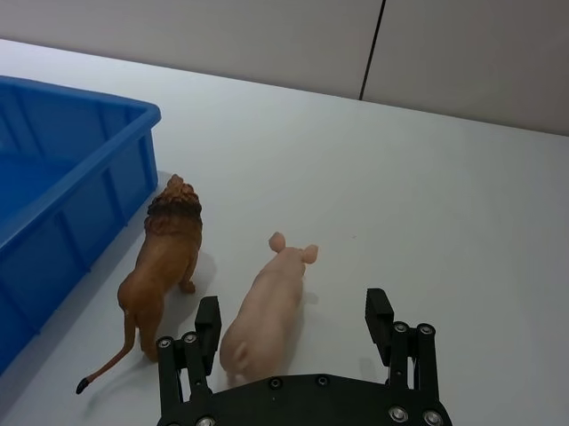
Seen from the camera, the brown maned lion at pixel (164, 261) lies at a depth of 0.19 m.
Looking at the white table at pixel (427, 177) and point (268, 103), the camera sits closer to the white table at pixel (427, 177).
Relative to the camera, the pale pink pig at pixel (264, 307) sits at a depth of 0.19 m.
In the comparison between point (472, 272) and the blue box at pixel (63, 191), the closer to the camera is the blue box at pixel (63, 191).
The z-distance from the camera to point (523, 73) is 0.45 m.
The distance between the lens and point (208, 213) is 0.30 m.
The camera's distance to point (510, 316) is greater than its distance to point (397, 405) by 0.14 m.
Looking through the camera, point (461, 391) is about 0.20 m away.
